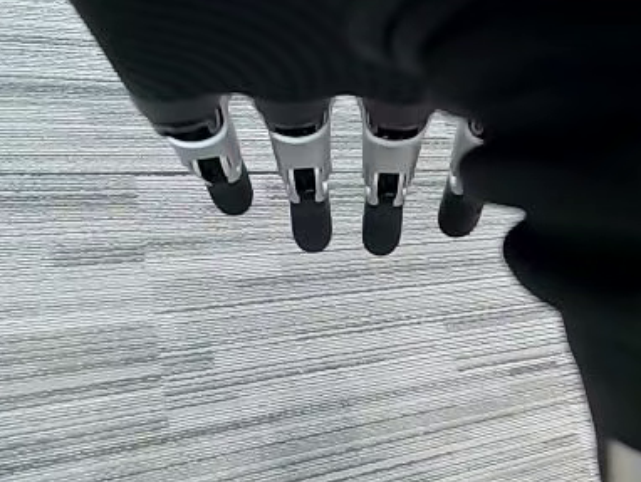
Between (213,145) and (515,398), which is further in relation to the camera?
(515,398)

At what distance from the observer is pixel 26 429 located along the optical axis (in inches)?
19.57

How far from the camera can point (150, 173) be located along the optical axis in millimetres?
595

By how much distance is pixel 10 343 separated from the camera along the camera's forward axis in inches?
20.47

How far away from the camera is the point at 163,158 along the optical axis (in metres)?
0.61

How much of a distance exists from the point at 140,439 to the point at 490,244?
476mm

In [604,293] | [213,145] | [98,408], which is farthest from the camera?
[98,408]

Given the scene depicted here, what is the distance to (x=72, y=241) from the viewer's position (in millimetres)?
561

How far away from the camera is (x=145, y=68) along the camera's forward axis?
8.8 cm

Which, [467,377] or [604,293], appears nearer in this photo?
[604,293]

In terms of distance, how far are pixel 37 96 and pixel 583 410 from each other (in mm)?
734

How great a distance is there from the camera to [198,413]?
1.723 ft

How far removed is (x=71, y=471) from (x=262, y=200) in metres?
0.33

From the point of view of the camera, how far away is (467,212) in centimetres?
18.0

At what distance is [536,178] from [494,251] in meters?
0.65

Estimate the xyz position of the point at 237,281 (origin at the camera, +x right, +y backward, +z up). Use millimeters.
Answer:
(-90, -577, -45)

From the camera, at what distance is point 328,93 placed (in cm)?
8.4

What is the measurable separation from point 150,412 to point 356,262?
274mm

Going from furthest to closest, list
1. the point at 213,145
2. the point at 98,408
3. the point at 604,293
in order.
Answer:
1. the point at 98,408
2. the point at 213,145
3. the point at 604,293

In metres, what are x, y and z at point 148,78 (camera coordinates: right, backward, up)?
(-0.027, -0.091, 0.026)

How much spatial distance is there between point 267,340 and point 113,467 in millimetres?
190

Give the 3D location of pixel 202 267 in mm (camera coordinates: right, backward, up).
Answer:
(-126, -574, -30)

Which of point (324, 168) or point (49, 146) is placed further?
point (49, 146)
